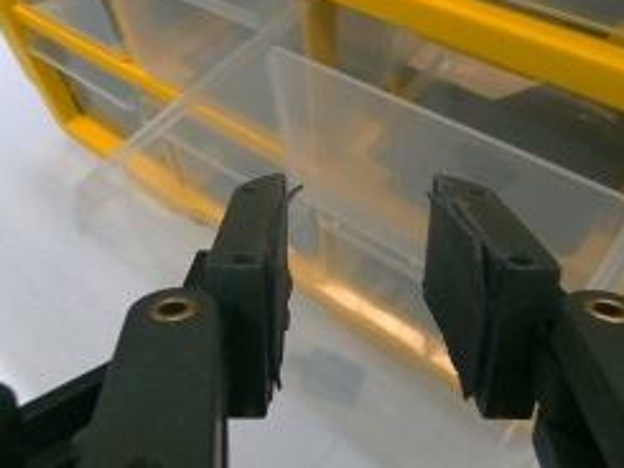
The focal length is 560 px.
<question>How far into the scene is point (609, 339), counting from the camera?</question>
<answer>about 0.066 metres</answer>
<question>How far into the scene is point (551, 454), counting from the camera?</question>
<answer>about 0.074 metres</answer>
<question>How far into the scene is point (564, 309), counting from the camera?</question>
<answer>about 0.073 metres</answer>
